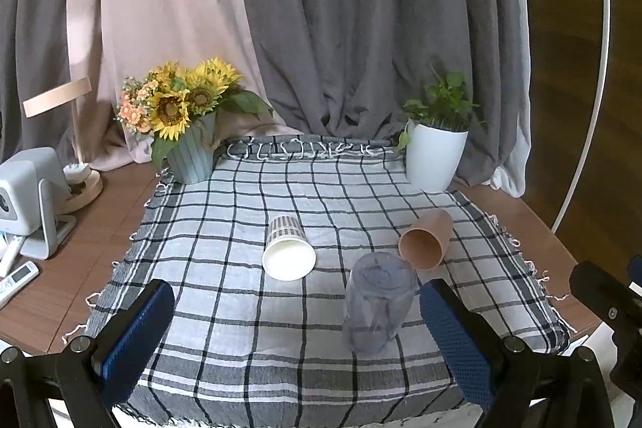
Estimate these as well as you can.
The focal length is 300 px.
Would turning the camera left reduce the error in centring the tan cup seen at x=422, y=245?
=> no
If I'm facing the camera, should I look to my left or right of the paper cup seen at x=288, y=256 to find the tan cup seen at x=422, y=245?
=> left
